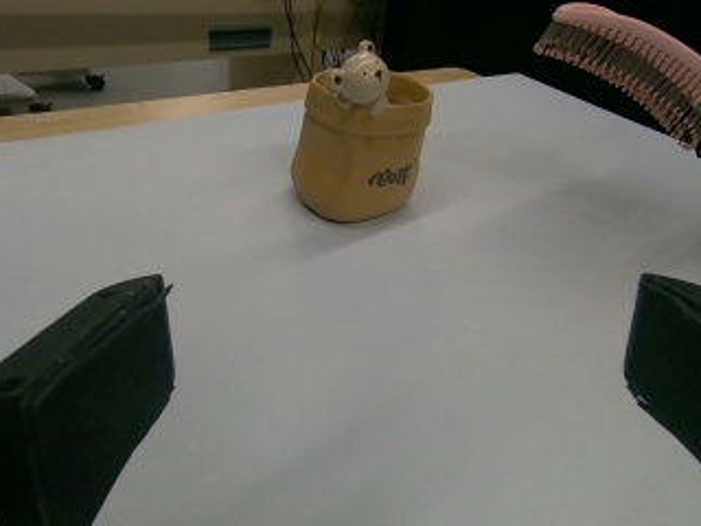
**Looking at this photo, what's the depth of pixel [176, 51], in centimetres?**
139.1 centimetres

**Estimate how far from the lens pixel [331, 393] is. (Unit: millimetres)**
204 millimetres

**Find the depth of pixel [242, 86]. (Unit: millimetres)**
2070 millimetres

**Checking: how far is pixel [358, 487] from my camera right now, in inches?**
6.8 inches

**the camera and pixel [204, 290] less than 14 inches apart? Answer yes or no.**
Yes

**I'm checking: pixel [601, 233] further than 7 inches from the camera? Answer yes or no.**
Yes

